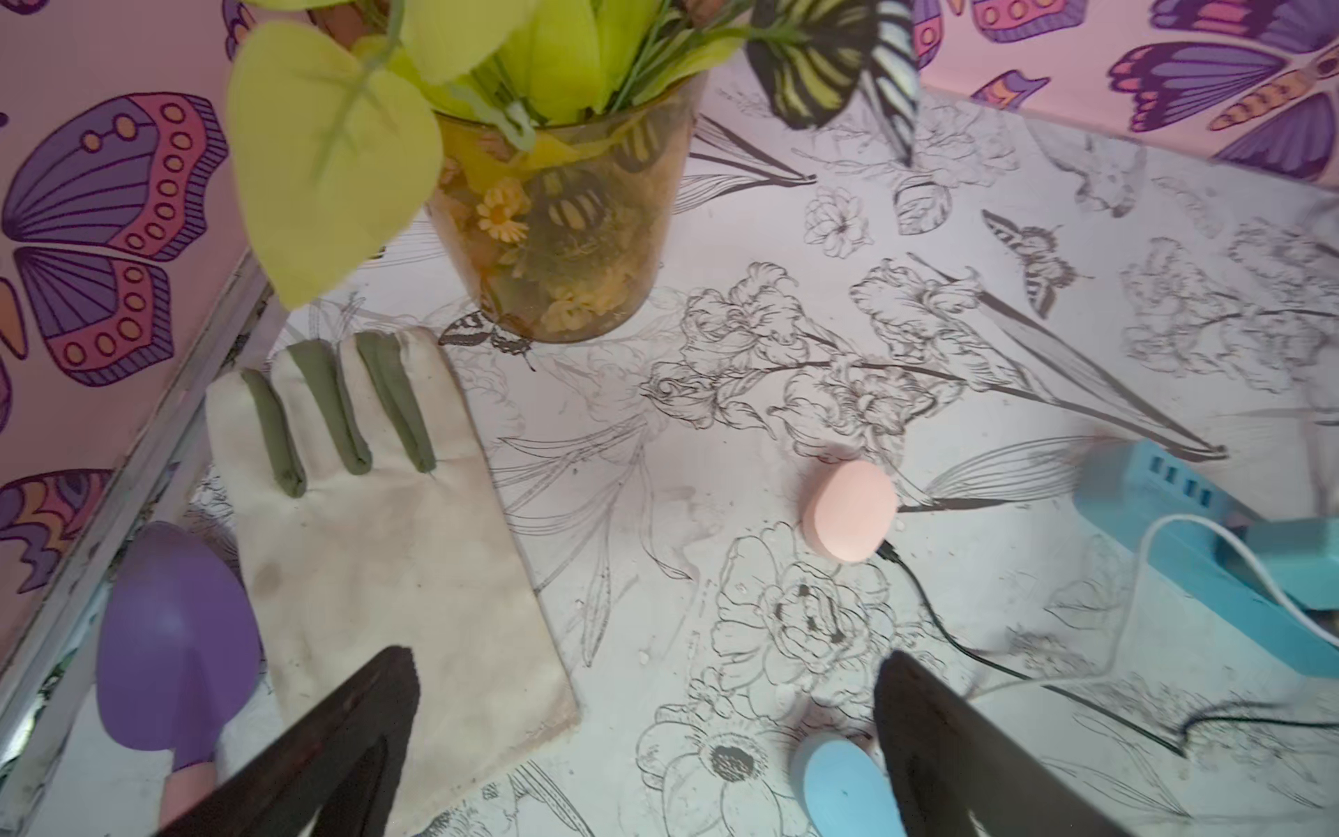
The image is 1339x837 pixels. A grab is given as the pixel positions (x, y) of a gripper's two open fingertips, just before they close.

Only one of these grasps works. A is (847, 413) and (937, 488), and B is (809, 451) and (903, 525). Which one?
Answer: B

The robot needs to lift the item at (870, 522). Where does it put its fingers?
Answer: [[796, 479], [884, 551]]

